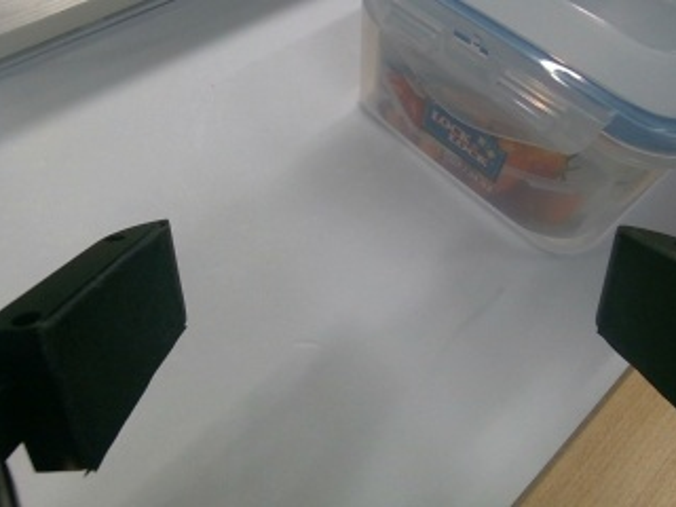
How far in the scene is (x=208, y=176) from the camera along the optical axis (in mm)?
182

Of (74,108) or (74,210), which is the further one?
(74,108)

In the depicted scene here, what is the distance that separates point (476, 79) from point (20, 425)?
133mm

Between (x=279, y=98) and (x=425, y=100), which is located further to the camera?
(x=279, y=98)

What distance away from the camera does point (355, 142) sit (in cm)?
19.1

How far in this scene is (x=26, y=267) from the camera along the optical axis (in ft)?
0.529

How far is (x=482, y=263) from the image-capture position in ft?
0.532

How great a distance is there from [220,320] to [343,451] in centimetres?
5.7

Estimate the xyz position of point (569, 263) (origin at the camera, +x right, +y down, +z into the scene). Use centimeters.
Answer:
(8.4, 0.3, 16.2)

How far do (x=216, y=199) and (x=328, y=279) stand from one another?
0.179 ft

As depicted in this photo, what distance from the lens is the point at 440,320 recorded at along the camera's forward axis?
5.94 inches

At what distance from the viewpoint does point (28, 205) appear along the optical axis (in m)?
0.174

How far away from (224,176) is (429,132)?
0.267 feet

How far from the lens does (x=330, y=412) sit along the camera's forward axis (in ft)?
0.448

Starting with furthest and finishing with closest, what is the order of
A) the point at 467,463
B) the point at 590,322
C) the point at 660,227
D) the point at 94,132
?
1. the point at 94,132
2. the point at 660,227
3. the point at 590,322
4. the point at 467,463

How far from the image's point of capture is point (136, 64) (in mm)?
214

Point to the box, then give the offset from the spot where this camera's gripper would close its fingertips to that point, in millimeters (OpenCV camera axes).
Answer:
[546, 136], offset (43, -35, 13)

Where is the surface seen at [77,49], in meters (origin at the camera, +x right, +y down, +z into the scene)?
(-0.122, -0.095, 0.219)
